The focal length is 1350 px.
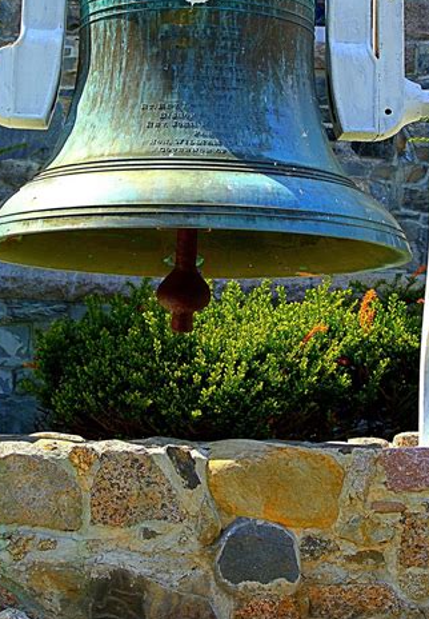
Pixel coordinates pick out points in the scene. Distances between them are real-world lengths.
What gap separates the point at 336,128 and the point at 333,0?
0.39 metres

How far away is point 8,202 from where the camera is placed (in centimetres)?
379

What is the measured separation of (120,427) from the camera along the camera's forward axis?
7087 mm

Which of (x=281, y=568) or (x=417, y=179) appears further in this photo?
(x=417, y=179)

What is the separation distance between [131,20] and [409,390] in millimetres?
3974

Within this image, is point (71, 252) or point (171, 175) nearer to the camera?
point (171, 175)

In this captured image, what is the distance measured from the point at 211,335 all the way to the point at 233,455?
3.48 m

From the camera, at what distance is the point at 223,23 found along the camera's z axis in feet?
12.5

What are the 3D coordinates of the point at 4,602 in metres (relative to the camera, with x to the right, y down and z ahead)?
(-0.56, 0.77, 3.59)

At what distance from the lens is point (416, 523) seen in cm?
368

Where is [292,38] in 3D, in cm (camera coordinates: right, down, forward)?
(23, -80, 397)

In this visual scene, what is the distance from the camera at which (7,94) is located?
3.98 meters

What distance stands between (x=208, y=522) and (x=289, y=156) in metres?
1.02

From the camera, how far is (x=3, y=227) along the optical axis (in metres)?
3.74

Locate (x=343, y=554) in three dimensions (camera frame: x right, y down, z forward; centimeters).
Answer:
(35, 66, 367)

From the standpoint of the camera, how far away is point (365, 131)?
4089 mm

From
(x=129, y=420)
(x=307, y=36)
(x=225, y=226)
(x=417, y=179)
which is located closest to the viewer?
(x=225, y=226)

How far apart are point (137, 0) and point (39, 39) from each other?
0.34 m

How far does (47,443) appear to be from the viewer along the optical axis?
372 cm

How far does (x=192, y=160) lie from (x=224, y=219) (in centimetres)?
23

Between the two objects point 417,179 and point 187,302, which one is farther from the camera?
point 417,179

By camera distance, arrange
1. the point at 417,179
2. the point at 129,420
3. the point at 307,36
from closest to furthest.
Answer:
the point at 307,36 < the point at 129,420 < the point at 417,179

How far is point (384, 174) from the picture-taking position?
9.20 m
